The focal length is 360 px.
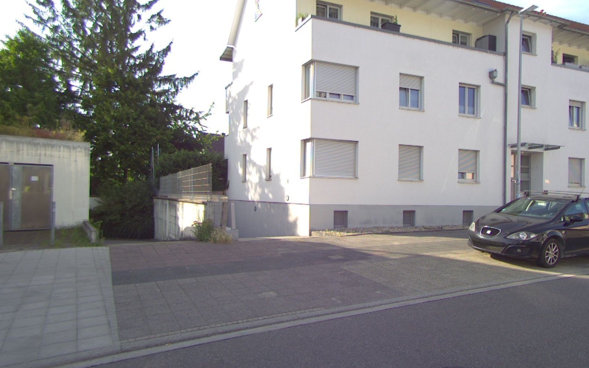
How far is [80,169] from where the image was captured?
39.7ft

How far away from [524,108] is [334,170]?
10154 mm

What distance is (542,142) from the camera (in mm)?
16709

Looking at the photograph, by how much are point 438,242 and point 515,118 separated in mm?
8244

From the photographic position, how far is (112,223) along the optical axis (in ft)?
72.5

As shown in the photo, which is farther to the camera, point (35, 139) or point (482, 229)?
point (35, 139)

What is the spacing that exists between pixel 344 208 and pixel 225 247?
6.23 m

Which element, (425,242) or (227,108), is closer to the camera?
(425,242)

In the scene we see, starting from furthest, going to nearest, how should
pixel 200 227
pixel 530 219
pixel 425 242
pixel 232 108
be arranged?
pixel 232 108, pixel 200 227, pixel 425 242, pixel 530 219

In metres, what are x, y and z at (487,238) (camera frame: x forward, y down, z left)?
(7.87, 1.17, -4.31)

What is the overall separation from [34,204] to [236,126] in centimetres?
1048

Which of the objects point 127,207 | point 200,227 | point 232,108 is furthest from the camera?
point 127,207

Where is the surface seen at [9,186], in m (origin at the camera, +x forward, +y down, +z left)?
(10.99, 0.07, 8.56)

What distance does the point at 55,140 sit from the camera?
11.7m

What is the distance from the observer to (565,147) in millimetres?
17360

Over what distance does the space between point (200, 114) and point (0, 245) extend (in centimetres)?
2785

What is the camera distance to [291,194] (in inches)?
551

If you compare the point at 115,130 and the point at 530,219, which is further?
the point at 115,130

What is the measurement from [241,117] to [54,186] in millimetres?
9585

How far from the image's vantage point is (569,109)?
17.8 metres

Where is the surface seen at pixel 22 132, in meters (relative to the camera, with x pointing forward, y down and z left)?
(11.44, -1.53, 8.50)

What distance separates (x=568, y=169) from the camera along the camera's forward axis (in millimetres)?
17687

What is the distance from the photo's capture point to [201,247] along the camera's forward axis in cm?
843
